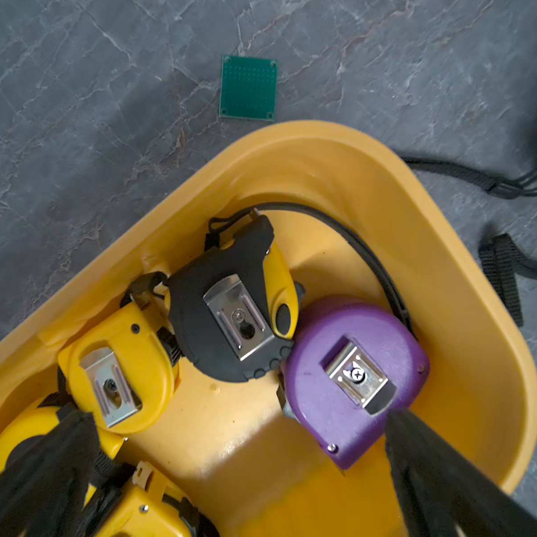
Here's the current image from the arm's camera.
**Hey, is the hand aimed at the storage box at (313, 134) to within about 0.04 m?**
no

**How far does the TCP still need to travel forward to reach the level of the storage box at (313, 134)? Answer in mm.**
approx. 48 mm

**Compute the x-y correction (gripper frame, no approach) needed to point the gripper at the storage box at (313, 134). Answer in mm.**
28 mm right; 78 mm up

